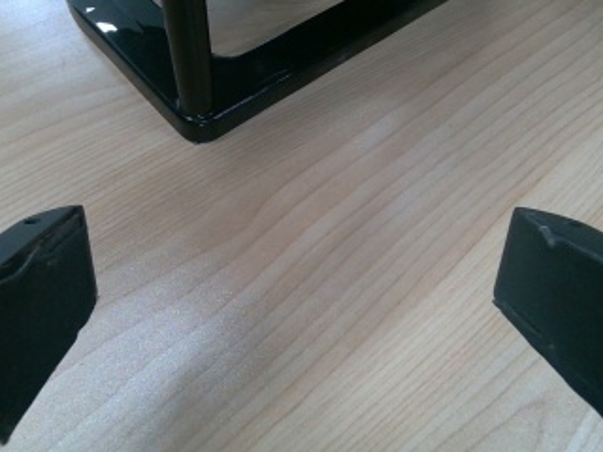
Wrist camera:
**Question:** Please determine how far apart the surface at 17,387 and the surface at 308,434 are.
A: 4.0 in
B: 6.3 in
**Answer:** A

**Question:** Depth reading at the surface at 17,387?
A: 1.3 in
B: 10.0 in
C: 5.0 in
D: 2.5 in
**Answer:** D

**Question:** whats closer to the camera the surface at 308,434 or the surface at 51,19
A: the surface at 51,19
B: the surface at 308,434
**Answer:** B

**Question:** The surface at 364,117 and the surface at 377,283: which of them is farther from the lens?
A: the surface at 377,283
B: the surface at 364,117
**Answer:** B

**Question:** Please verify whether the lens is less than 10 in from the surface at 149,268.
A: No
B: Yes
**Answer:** B

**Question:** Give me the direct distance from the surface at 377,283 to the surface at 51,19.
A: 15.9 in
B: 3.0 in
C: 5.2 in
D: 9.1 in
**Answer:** D

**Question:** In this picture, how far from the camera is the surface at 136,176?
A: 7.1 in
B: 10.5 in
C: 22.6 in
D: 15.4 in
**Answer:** A

